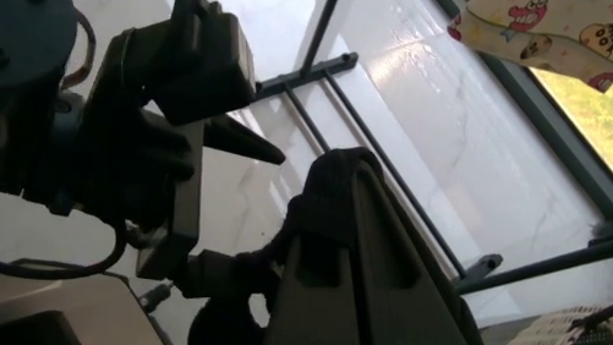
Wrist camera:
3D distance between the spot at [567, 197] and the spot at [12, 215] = 1458 mm
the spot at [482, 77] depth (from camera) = 1324 mm
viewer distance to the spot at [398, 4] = 1366 mm
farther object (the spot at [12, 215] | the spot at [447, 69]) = The spot at [447, 69]
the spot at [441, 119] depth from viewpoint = 1195 mm
